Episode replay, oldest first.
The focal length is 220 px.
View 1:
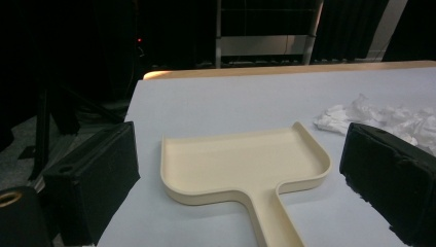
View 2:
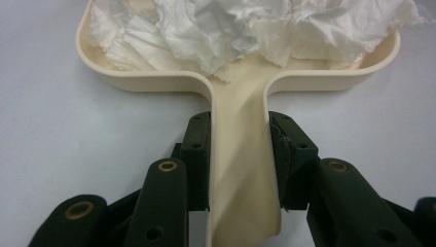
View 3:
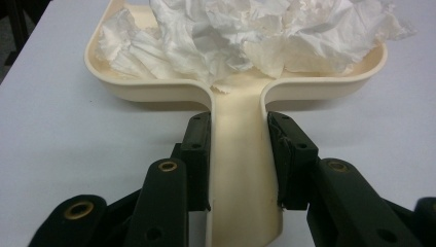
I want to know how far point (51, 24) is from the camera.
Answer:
0.197 m
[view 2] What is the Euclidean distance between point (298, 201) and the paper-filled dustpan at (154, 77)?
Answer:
0.074 m
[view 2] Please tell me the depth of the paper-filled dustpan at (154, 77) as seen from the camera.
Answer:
0.096 m
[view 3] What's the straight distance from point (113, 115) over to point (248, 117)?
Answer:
0.089 m
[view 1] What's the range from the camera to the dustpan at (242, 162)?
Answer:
0.246 m
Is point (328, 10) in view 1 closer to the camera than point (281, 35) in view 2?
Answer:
no
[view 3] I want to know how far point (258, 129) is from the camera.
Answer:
0.098 m
